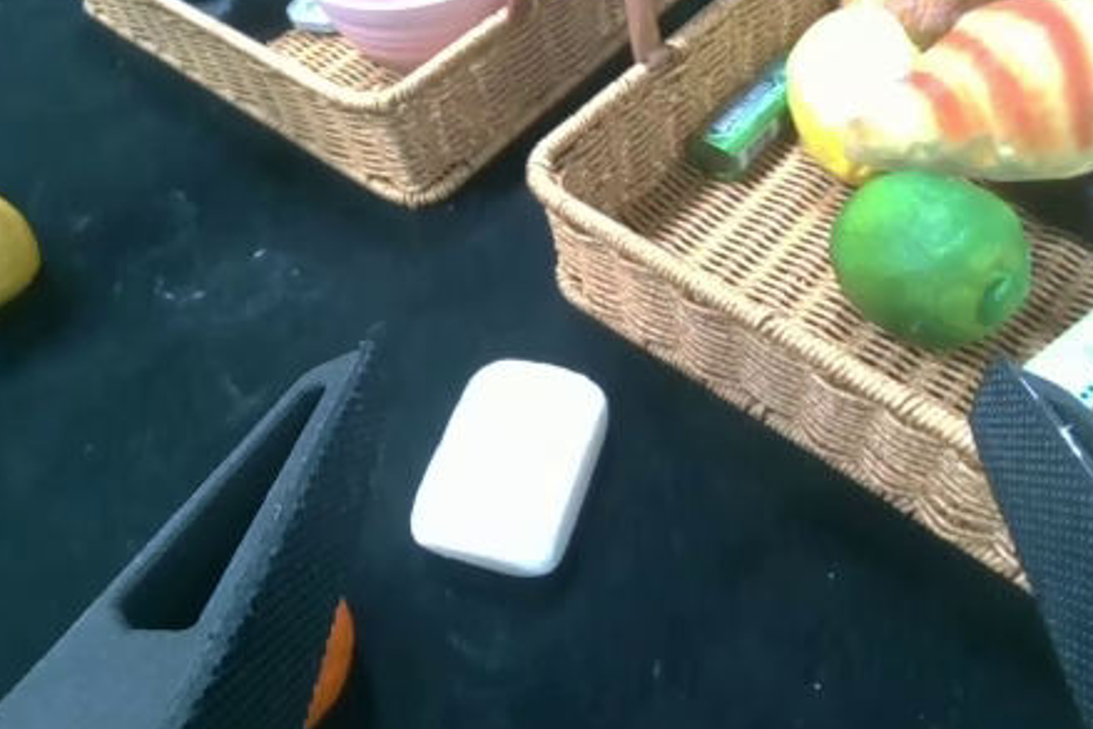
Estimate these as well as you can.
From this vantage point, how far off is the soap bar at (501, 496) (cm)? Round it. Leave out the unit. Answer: 31
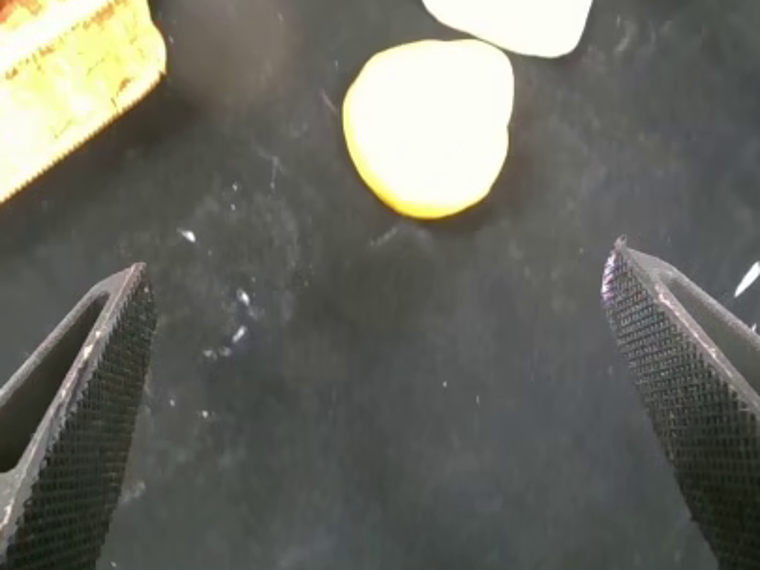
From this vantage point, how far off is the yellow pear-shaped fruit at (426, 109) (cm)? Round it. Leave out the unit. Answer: 25
